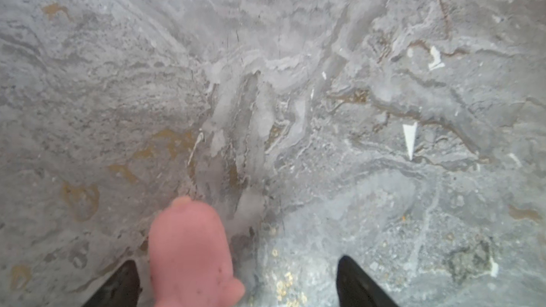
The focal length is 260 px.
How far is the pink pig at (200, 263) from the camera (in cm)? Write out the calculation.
Actual span ≈ 3.0 cm
Edges: (150, 264), (232, 263)
Span in the image = √((232 − 150)² + (264 − 263)²) = 82 px
Depth = focal length × actual span / span in the image = 260 × 3.0 / 82 = 9.5 cm
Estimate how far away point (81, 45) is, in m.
0.108
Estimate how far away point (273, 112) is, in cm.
12.6
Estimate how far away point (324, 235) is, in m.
0.128
